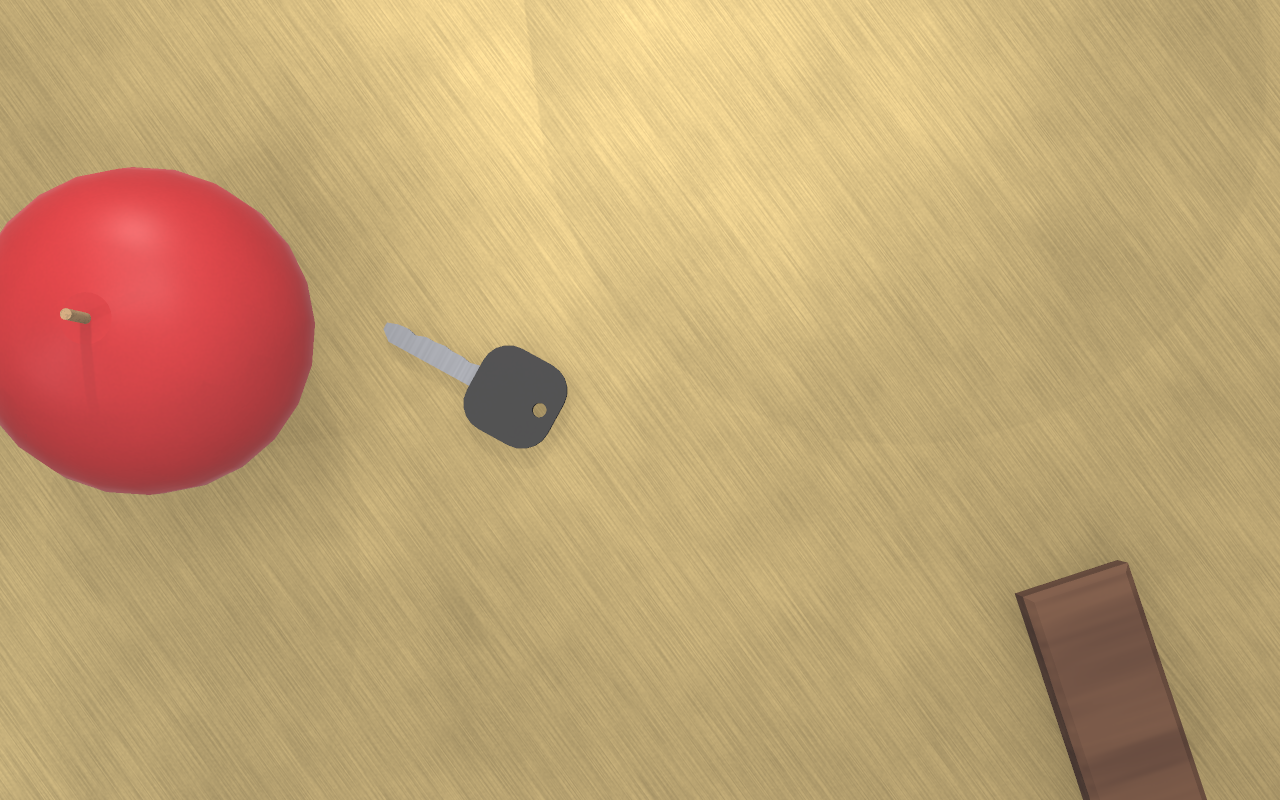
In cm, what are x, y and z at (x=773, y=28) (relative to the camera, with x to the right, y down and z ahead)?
(3.8, -10.5, 37.4)

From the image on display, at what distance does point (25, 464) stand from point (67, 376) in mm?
88

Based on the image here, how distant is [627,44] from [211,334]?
0.478 ft

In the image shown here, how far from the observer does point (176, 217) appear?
307 mm

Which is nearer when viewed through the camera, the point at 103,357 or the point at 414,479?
the point at 103,357

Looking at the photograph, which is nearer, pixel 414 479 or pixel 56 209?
pixel 56 209

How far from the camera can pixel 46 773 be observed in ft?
1.207

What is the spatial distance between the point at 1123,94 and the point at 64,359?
286mm

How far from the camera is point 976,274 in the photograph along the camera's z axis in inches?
14.63

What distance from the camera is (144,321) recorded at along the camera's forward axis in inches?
11.71

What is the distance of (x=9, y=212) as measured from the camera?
1.222 feet

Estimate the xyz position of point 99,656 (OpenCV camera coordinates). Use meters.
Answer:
(-0.151, 0.071, 0.369)

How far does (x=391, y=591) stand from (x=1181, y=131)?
0.842ft

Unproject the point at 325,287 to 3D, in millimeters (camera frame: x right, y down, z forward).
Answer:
(-88, -32, 372)

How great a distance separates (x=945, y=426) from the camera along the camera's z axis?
37.0 centimetres

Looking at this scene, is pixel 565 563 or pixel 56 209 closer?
pixel 56 209

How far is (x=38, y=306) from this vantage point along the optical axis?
0.297 metres

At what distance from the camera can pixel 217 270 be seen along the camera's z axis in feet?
1.004

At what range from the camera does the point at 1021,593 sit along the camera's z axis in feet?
1.194

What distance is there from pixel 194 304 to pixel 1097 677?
250 mm
